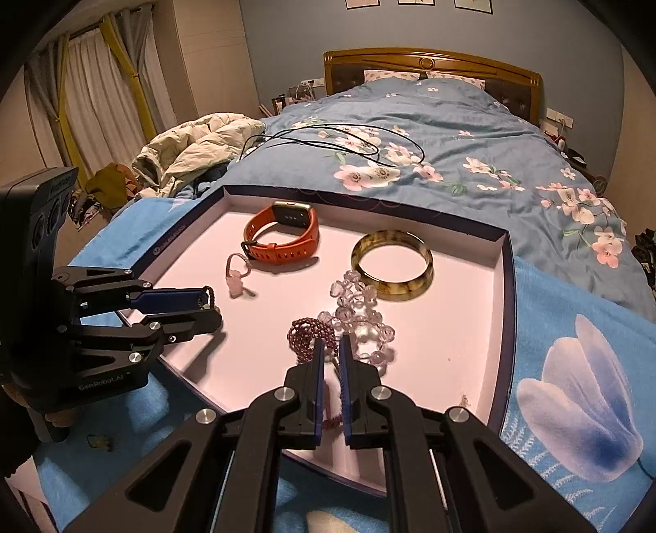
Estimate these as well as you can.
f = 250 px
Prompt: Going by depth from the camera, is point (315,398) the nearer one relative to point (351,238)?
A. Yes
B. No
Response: A. Yes

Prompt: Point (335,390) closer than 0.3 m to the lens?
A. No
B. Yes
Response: B. Yes

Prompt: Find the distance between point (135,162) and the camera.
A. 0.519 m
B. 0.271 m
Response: A. 0.519 m

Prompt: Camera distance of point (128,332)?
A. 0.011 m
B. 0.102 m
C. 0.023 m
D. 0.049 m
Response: B. 0.102 m

